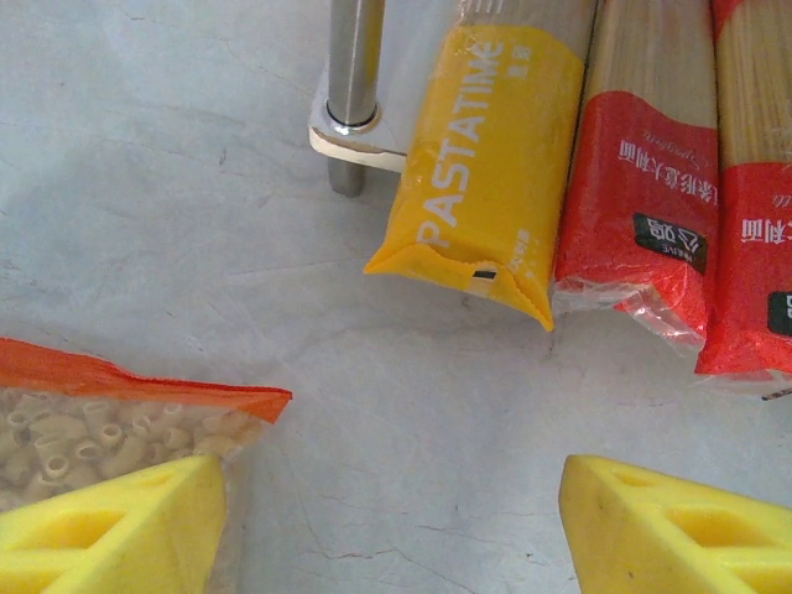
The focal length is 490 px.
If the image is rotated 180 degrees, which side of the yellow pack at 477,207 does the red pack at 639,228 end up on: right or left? left
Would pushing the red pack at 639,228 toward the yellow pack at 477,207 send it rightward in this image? no
